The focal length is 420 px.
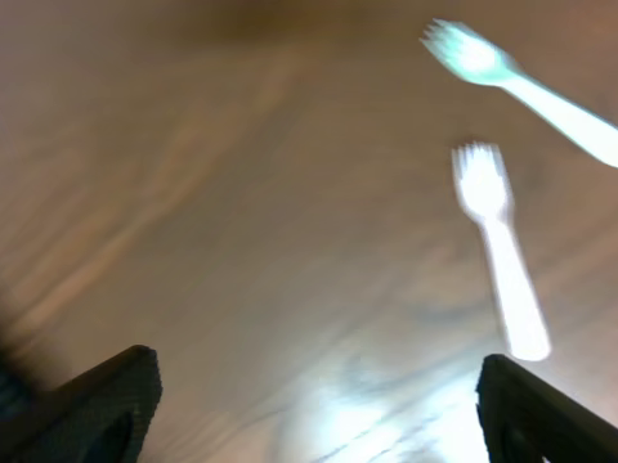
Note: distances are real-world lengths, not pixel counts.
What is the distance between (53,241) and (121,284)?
6.7cm

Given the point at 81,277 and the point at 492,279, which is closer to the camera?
the point at 492,279

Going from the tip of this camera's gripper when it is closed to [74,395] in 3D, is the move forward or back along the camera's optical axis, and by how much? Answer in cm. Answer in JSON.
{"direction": "back", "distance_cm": 2.1}

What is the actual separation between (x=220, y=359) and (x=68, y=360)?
13.1cm

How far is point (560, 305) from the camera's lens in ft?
0.97

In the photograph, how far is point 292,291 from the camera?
1.050 feet

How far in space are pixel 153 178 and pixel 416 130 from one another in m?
0.20

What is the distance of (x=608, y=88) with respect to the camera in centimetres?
28.1

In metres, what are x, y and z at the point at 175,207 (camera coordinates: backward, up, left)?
(-0.325, 0.018, 0.103)

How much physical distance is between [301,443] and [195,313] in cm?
13.3

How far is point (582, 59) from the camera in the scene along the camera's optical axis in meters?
0.28

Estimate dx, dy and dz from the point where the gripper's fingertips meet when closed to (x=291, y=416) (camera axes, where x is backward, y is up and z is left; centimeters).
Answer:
(-23.4, -11.1, 1.5)

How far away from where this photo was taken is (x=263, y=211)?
31.7cm

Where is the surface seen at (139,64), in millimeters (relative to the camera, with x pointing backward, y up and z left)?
(-319, 128, 129)

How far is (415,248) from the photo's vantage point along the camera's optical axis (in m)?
0.31

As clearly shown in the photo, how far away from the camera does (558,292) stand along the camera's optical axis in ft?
0.97

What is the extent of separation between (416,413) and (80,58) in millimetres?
377

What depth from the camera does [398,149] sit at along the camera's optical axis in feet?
0.99

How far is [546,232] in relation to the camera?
0.963 ft

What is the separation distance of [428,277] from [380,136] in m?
0.11

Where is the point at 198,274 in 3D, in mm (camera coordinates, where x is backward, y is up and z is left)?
(-328, -34, 86)

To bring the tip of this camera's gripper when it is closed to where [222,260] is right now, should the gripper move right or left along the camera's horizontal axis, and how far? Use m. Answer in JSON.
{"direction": "left", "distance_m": 0.068}

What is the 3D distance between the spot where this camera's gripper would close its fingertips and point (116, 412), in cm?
4.1

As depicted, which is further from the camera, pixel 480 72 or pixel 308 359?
pixel 308 359

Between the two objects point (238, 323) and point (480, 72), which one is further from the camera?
point (238, 323)
